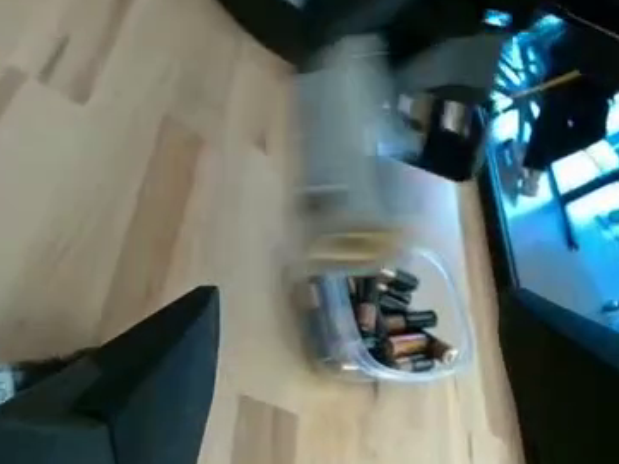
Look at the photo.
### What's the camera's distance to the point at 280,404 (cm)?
about 32.4 cm

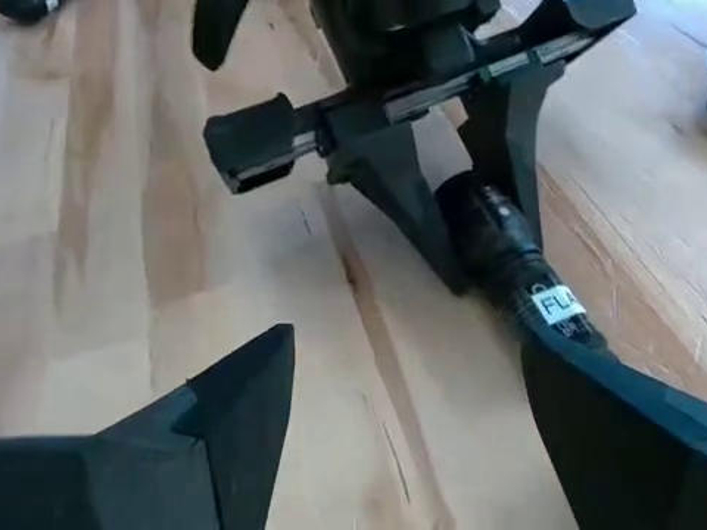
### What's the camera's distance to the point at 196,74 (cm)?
about 33.1 cm

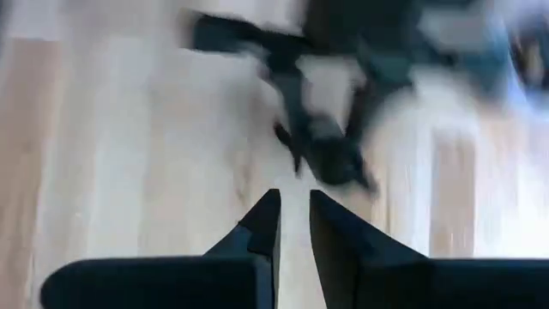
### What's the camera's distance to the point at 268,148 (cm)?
about 25.3 cm

